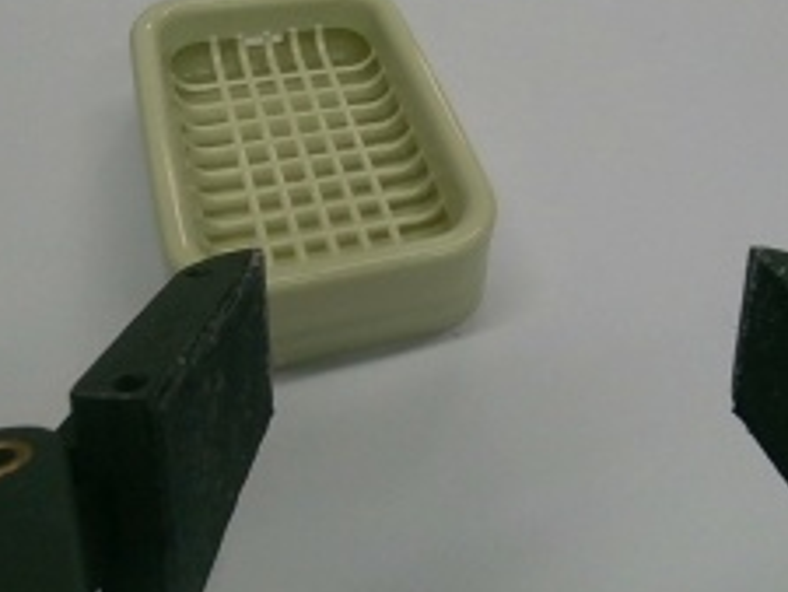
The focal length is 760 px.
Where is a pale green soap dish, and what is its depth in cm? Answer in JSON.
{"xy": [313, 159], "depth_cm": 22.5}
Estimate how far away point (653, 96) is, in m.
0.287
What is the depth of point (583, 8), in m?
0.320
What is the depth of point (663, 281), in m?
0.230
